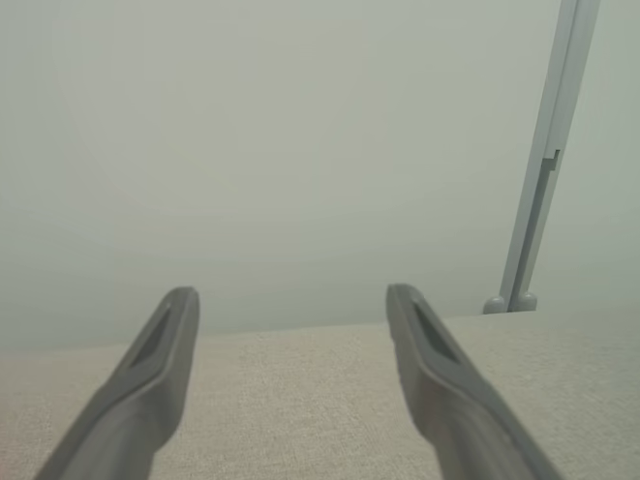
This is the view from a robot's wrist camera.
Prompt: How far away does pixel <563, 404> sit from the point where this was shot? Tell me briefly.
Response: Roughly 35.1 centimetres from the viewpoint.

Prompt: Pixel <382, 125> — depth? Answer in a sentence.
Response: That's 70.9 centimetres.

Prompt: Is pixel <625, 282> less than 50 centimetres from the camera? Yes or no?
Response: No.

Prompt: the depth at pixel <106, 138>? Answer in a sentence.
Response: I'd estimate 61.6 centimetres.

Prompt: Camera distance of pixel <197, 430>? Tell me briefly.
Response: 30.1 centimetres, roughly.

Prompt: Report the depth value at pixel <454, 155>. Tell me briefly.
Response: 75.3 centimetres from the camera.

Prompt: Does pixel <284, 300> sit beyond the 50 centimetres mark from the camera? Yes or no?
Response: Yes.

